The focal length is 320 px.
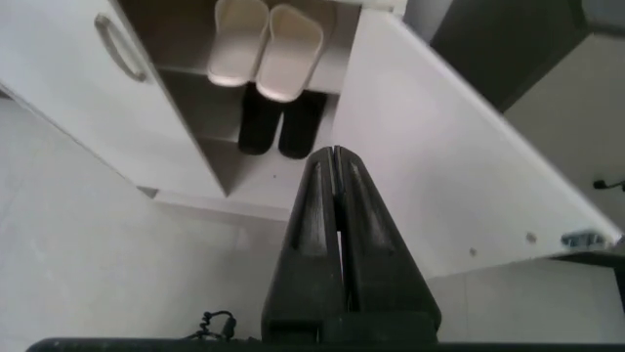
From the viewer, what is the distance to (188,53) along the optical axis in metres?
0.511
